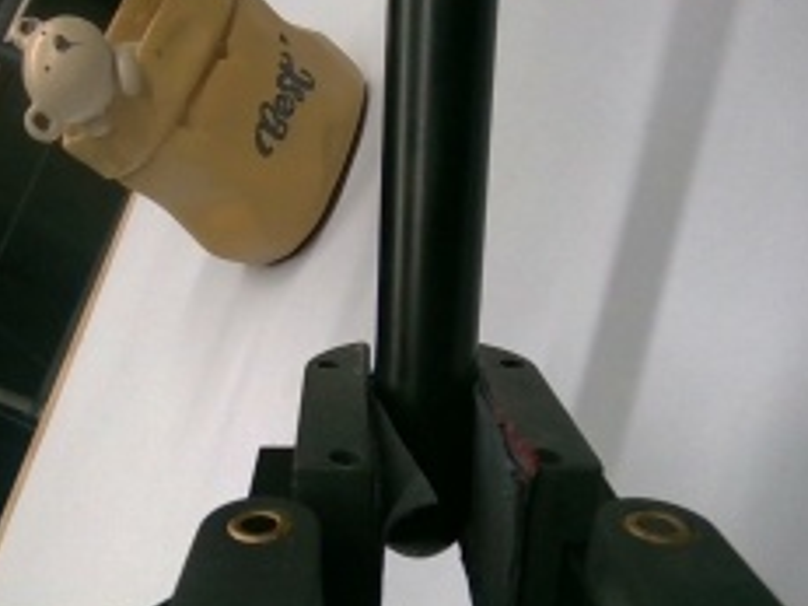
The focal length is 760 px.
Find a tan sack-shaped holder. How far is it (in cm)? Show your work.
Pixel: (232, 134)
Edge pixels: (157, 202), (284, 21)
Apparent span = √((284 − 157)² + (202 − 21)²) = 221 px
Actual span ≈ 7.0 cm
Depth = focal length × actual span ÷ apparent span = 760 × 7.0 ÷ 221 = 24.1 cm
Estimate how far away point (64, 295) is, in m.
1.687
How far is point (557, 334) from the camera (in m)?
0.158
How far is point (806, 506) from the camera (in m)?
0.109
